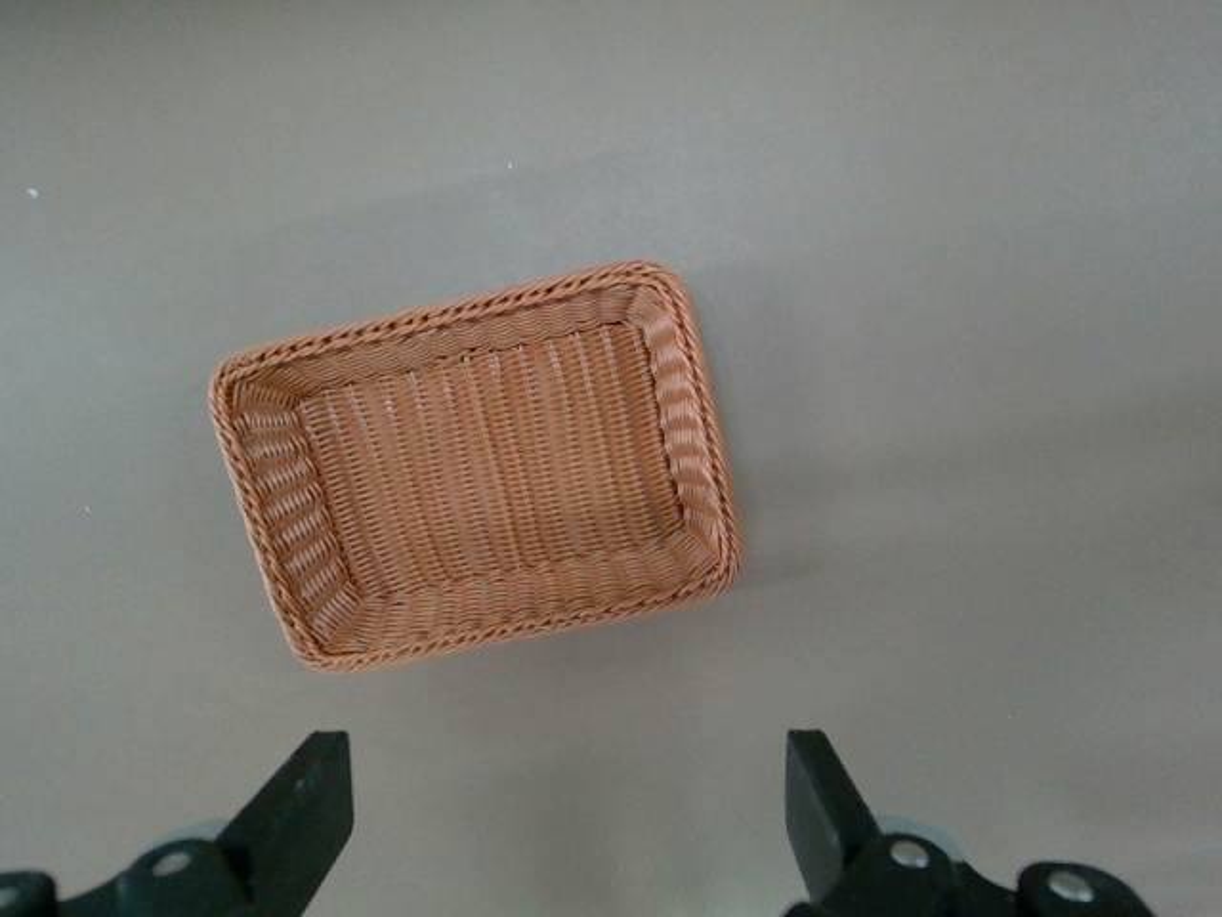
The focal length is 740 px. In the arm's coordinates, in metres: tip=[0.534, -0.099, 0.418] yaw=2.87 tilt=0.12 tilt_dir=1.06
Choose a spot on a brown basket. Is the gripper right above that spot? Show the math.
Brown basket: pixel (493, 467)
Spot straight below the gripper: (617, 438)
Offset right in the image ≈ -0.098 m
Offset up in the image ≈ -0.020 m
Image right, in the arm's axes = (cos(yaw), sin(yaw)) = (cos(2.87), sin(2.87)) = (-0.963, 0.268)
Image up, in the arm's axes = (-sin(yaw), cos(yaw)) = (-0.268, -0.963)
Move = offset right × image right + offset up × image up = -0.098 × (-0.963, 0.268) + (-0.020) × (-0.268, -0.963) = (0.100, -0.007) m
Goal = tip + move = (0.534, -0.099) + (0.100, -0.007) = (0.634, -0.106) m
Distance to move = √(0.100² + (-0.007)²) = 0.100 m
Lined up (within 0.02 m)? 0.100 ≥ 0.02, so no
